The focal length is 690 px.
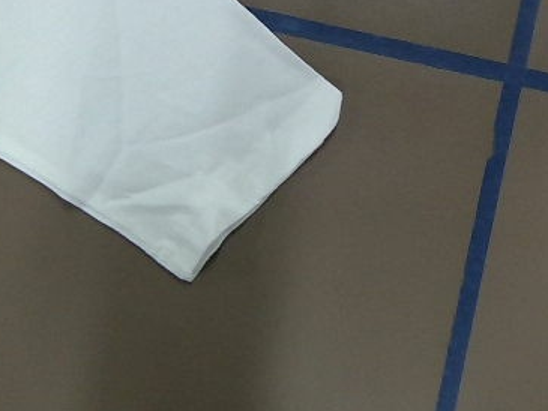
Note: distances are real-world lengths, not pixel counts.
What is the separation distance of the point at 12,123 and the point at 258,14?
138mm

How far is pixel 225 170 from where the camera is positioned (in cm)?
35.7

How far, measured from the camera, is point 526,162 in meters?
0.347

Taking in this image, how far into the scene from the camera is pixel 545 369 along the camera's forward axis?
0.347 meters

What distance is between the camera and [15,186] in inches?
14.49

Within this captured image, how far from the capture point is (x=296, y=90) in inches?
13.92

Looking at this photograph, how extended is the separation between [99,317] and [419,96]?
19.8cm

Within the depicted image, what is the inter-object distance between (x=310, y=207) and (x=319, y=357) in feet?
0.251

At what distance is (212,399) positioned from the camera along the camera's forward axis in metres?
0.361

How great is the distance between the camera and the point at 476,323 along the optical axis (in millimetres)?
350

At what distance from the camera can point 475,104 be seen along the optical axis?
349 mm

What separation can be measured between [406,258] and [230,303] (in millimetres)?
92

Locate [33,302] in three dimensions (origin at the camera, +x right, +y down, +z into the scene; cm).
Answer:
(-12.1, 4.9, 36.7)

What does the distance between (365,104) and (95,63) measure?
14.0 cm

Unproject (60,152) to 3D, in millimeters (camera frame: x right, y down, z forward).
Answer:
(-108, -28, 365)

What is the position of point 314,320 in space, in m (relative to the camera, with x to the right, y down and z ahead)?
(0.021, 0.058, 0.357)

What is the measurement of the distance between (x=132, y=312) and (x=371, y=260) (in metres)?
0.124

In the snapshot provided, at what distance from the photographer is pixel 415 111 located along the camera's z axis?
0.351 meters
